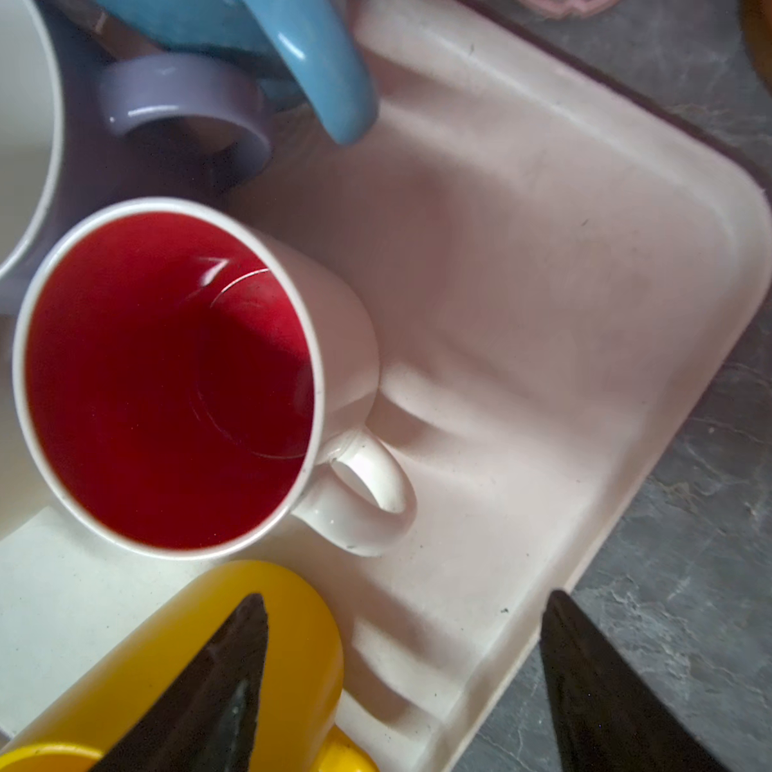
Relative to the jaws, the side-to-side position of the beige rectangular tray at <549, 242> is 2.3 inches to the right.
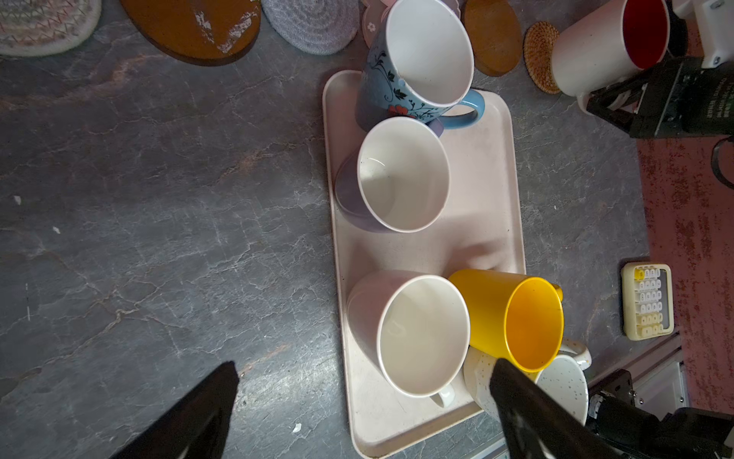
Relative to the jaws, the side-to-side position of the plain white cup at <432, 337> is 2.4 inches to the right.
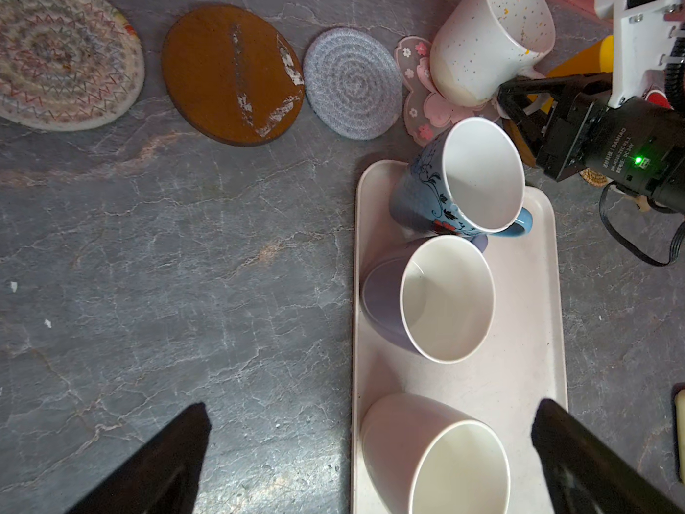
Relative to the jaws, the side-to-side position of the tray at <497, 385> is 5.4 inches to the right.
